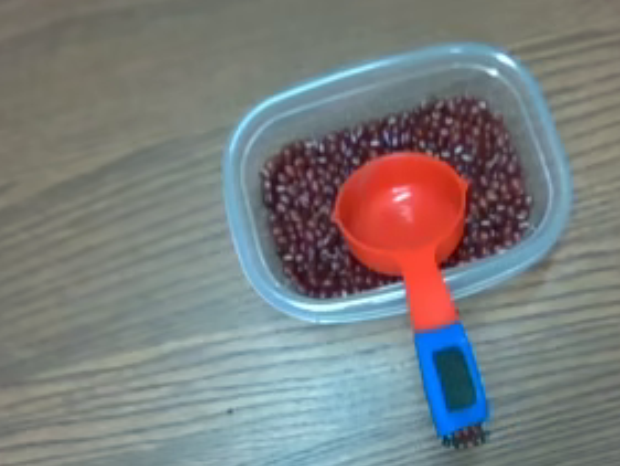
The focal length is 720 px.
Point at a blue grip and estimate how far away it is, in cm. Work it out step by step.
Position in the image: (455, 389)
Edge pixels: (439, 329), (463, 427)
Span in the image = sqrt((463 - 439)^2 + (427 - 329)^2) = 101 px
Actual span: about 4.1 cm
Depth = focal length * actual span / span in the image = 720 * 4.1 / 101 = 29.2 cm
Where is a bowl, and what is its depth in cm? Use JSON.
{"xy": [367, 91], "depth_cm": 35.9}
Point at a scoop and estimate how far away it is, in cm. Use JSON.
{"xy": [400, 202], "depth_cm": 37.3}
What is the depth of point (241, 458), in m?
0.387
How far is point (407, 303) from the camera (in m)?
0.331
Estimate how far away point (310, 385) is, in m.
0.392
